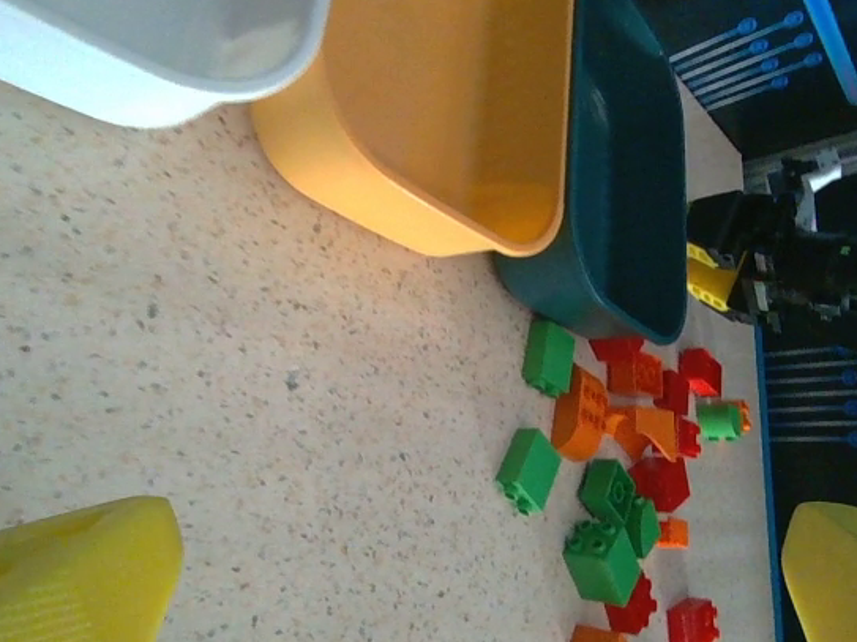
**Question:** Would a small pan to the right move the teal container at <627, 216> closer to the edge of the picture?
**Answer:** no

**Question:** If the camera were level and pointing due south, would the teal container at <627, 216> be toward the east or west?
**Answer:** west

